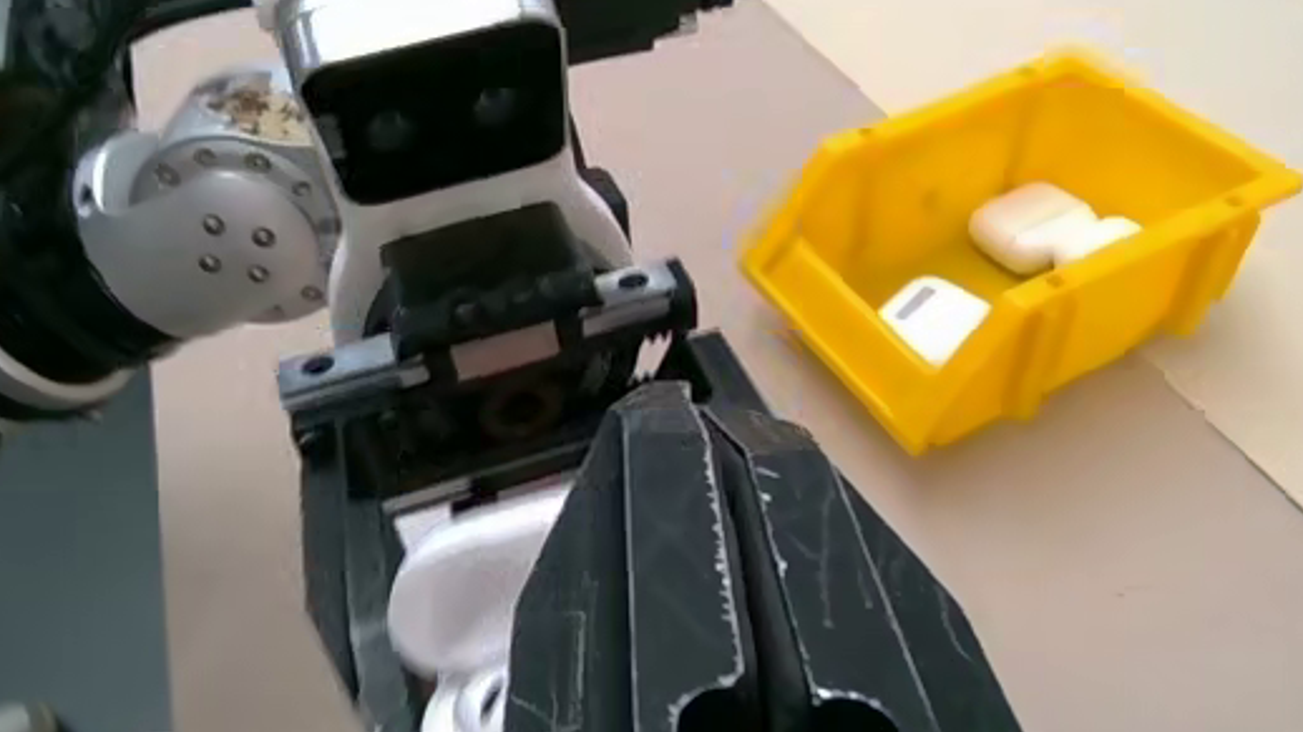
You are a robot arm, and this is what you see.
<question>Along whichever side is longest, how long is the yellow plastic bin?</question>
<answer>~7.2 inches</answer>
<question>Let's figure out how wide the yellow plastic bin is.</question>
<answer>~4.9 inches</answer>
